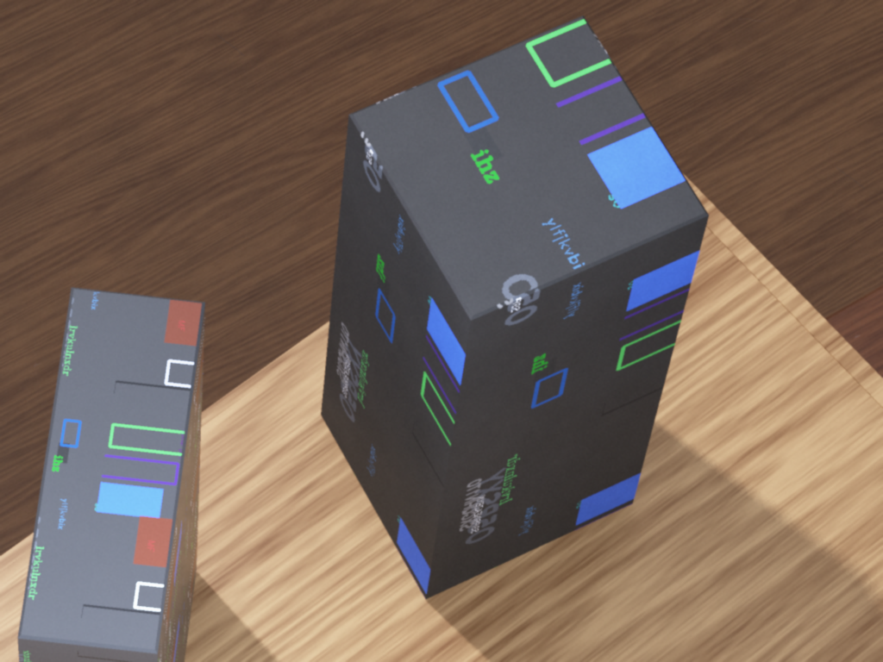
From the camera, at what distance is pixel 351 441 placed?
1.216m

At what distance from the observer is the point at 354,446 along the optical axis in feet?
3.984

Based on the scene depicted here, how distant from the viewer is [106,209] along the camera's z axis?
8.943 feet

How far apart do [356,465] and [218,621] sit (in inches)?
2.59

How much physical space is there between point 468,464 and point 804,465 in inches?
6.01

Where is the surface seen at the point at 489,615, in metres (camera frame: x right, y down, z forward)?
(0.015, 0.087, 1.211)

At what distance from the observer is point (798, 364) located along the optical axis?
1259 mm

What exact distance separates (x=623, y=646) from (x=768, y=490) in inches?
2.83

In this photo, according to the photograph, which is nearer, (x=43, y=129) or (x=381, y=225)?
(x=381, y=225)

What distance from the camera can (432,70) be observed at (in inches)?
110.07

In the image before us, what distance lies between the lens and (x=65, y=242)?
271.2 cm

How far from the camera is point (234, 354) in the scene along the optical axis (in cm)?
268.1

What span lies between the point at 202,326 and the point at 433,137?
82 mm

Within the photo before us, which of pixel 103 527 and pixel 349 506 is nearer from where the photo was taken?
pixel 103 527

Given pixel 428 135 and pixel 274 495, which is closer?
pixel 428 135

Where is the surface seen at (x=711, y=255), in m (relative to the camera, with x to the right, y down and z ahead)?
(0.087, -0.024, 1.275)

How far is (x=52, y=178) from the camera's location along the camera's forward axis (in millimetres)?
2734
